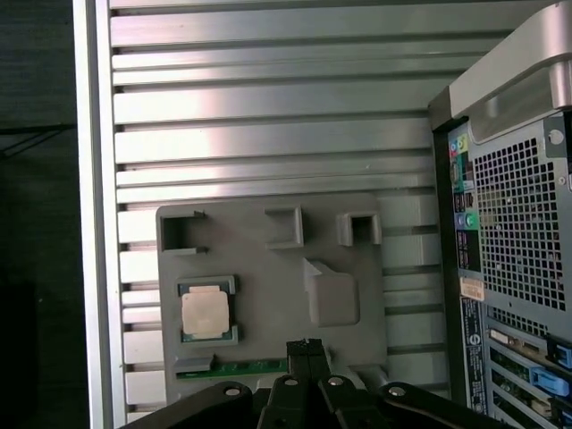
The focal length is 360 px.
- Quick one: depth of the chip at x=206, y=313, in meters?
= 0.330
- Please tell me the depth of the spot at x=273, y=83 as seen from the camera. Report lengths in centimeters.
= 36.0
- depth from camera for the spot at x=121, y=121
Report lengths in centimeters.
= 35.6
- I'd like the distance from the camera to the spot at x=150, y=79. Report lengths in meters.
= 0.358
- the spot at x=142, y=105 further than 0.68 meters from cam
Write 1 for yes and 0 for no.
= 0
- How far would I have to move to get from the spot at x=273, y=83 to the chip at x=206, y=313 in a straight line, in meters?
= 0.236
